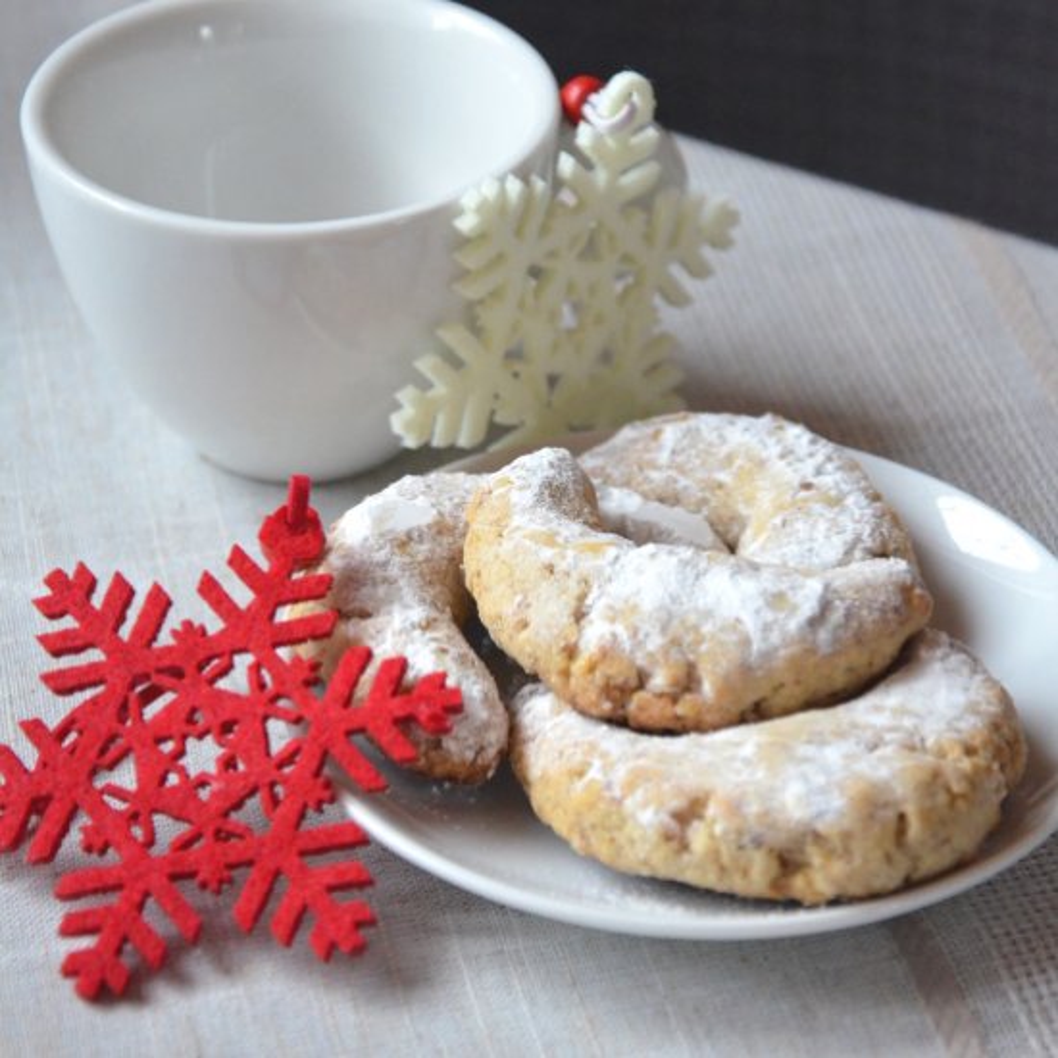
Please determine whether the spot at pixel (416, 881) is closer to the camera than the white snowflake ornament.
=> Yes
Depth to the walnut cookie located at (691, 593), please. Round it. Don't use digits.
=> Thirty-eight centimetres
How far is the crescent cookie located at (785, 785) away from the walnut cookie located at (691, 593)? Round it. Don't use digits.
=> Three centimetres
